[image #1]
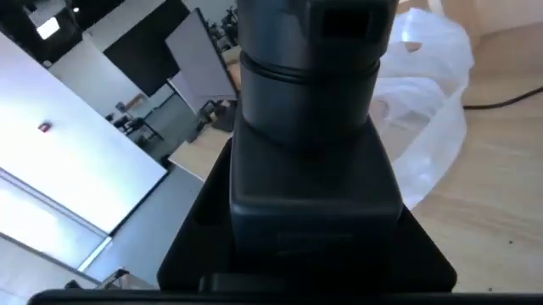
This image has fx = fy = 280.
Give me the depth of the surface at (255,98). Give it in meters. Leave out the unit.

0.073

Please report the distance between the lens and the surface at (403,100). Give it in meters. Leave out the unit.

0.500

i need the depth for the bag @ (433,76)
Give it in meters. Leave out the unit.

0.449

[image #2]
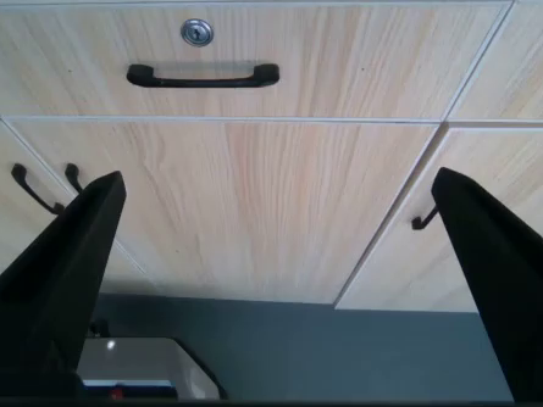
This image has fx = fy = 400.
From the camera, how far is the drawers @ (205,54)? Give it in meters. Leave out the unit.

0.320

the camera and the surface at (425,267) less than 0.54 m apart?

no

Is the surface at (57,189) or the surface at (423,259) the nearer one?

surface at (57,189)

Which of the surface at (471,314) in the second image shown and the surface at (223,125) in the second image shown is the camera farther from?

surface at (471,314) in the second image shown

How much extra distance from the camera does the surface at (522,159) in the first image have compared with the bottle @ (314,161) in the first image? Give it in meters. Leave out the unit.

0.263

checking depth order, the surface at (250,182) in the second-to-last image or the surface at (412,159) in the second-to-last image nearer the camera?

surface at (250,182) in the second-to-last image

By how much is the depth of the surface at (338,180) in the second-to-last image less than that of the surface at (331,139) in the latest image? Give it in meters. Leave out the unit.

0.357

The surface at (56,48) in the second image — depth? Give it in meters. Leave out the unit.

0.313

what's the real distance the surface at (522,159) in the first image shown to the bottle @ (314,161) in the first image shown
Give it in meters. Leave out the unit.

0.398

